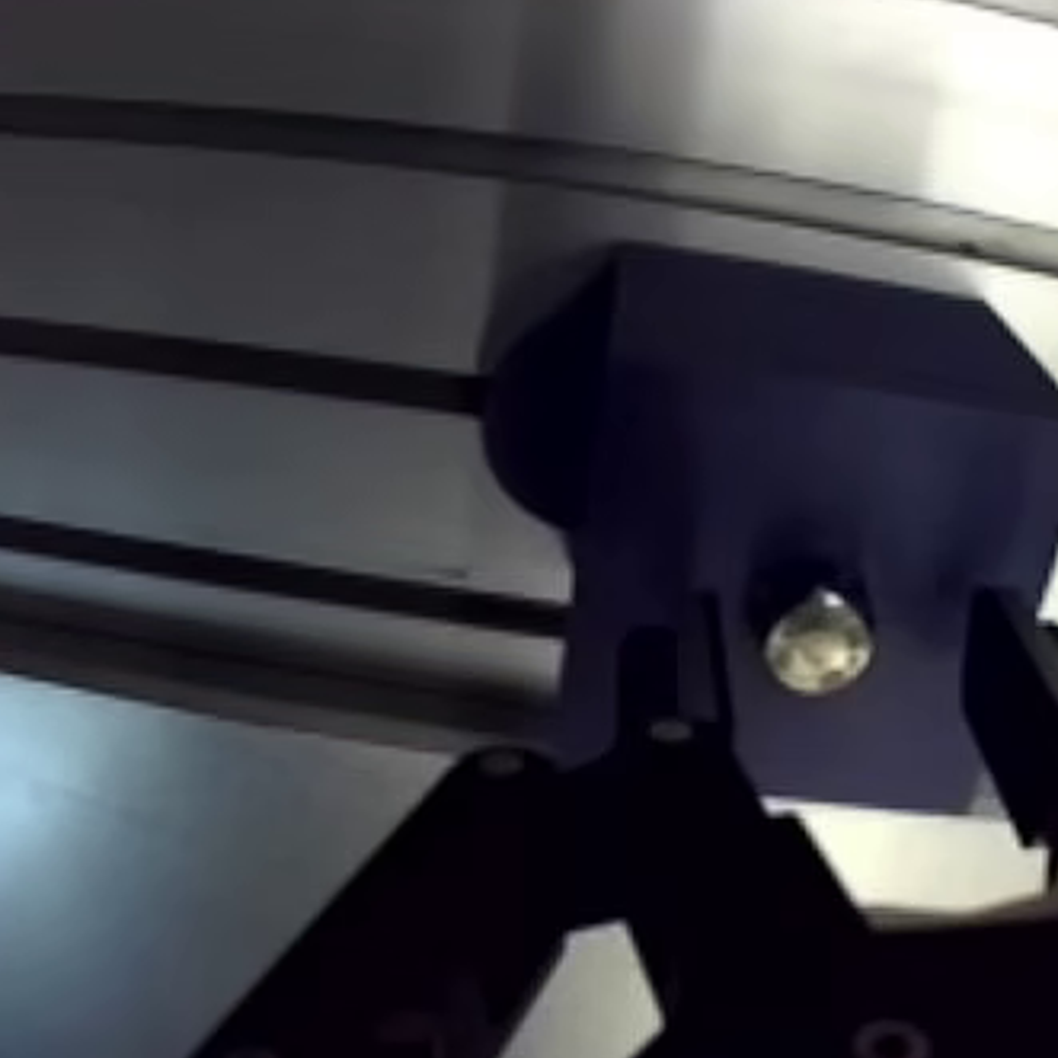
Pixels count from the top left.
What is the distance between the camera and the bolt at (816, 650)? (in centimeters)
18.0cm.

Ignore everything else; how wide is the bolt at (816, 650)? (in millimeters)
About 16mm, judging by the image.

